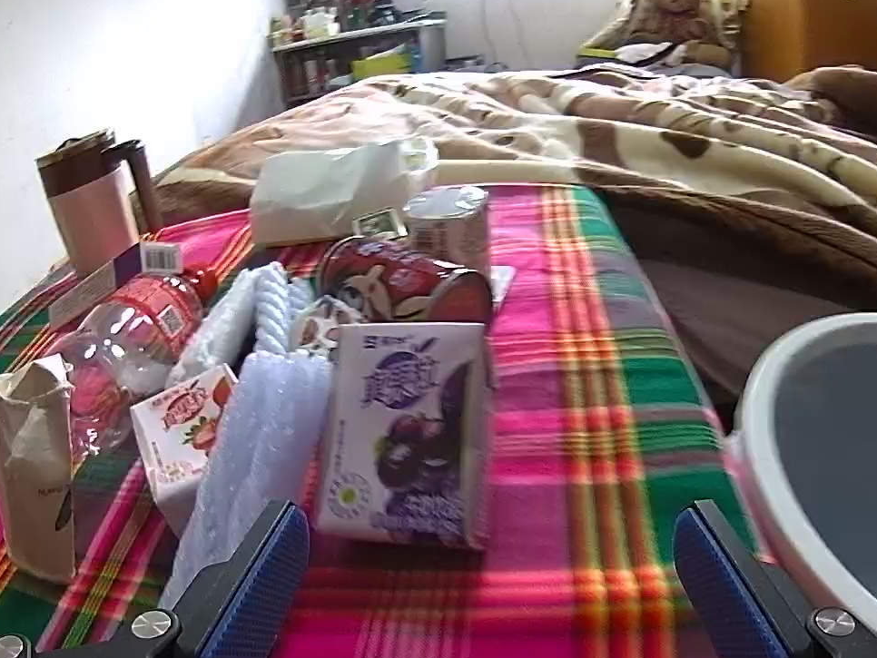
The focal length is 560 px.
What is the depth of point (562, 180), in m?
0.615
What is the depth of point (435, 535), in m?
0.157
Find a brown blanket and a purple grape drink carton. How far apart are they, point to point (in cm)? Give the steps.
Brown blanket: at (772, 163), depth ≈ 61.1 cm
Purple grape drink carton: at (408, 436), depth ≈ 16.8 cm
Gap in the image plane ≈ 47.7 cm
Depth gap = 61.1 - 16.8 = 44.3 cm
Total distance = √(gap in the image plane² + depth gap²) = √(47.7² + 44.3²) = 65.1 cm
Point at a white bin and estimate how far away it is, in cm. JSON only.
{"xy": [763, 454], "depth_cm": 20.3}
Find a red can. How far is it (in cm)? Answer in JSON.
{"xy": [408, 290], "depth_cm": 24.8}
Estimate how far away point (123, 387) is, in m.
0.245
